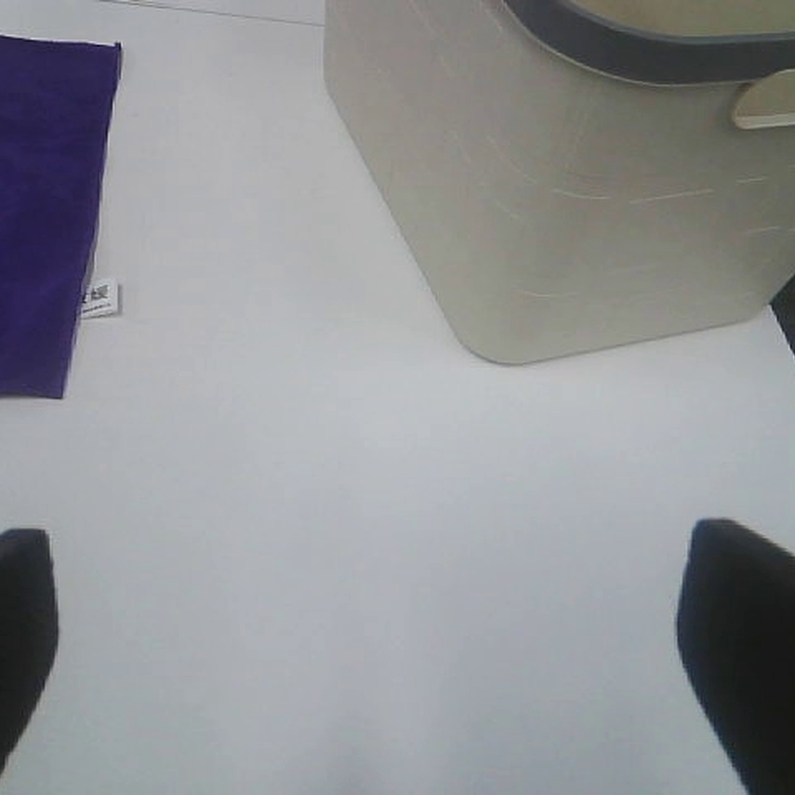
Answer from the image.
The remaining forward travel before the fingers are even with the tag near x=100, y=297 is 34.3 cm.
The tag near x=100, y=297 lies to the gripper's left.
